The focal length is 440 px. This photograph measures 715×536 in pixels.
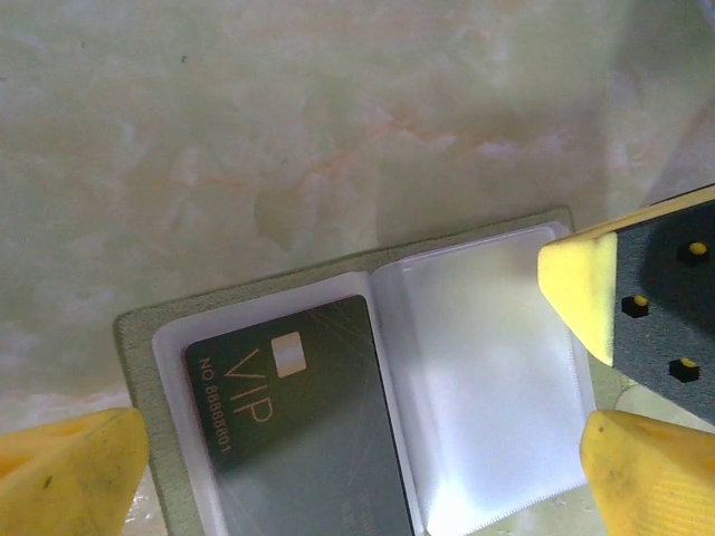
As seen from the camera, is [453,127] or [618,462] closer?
[618,462]

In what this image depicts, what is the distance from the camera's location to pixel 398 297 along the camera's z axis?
0.149 m

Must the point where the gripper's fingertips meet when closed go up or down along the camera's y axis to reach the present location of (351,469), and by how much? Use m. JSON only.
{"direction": "down", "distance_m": 0.034}

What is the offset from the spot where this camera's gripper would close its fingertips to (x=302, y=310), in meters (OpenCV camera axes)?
(-0.018, -0.017, 0.036)

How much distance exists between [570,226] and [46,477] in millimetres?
171

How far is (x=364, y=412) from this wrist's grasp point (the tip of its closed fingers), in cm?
4.7

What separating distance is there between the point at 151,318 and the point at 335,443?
7.0 cm

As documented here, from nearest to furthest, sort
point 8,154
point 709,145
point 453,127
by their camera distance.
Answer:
point 8,154 → point 453,127 → point 709,145

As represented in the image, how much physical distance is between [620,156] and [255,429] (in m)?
0.167

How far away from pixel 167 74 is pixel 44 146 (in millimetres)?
42

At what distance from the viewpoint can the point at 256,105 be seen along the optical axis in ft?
0.465

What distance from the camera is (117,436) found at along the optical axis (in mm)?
85

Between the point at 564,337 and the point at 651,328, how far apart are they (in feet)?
0.182

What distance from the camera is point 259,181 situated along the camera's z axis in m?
0.143

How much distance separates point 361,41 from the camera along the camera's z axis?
148mm

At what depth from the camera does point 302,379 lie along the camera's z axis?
13.2cm

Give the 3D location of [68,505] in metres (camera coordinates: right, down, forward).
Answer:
(-0.047, 0.039, 0.071)

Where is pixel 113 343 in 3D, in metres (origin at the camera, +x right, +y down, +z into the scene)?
(-0.076, 0.024, 0.135)

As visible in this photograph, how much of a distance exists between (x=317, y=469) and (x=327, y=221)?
79 millimetres

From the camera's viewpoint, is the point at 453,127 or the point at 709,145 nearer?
the point at 453,127

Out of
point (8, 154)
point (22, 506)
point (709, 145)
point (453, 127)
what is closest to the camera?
point (22, 506)

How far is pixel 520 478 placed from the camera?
15.8 centimetres

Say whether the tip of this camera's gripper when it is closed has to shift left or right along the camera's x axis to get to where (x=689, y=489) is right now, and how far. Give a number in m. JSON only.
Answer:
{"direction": "right", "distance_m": 0.049}

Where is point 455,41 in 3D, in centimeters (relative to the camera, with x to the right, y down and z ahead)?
(3.5, -8.0, 15.5)

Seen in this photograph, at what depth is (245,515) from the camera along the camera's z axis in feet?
0.427

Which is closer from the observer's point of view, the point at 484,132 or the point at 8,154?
the point at 8,154

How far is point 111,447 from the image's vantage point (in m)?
0.082
